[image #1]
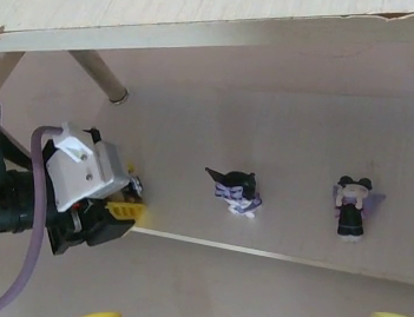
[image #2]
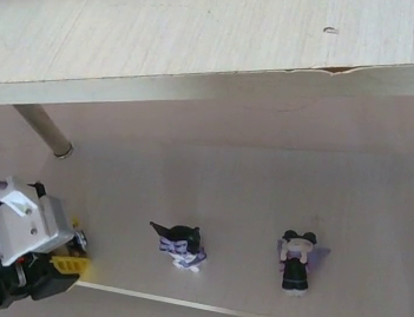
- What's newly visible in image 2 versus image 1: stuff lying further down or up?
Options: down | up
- up
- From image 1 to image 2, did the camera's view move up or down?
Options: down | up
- up
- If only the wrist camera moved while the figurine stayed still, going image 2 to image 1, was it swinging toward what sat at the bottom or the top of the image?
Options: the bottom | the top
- the bottom
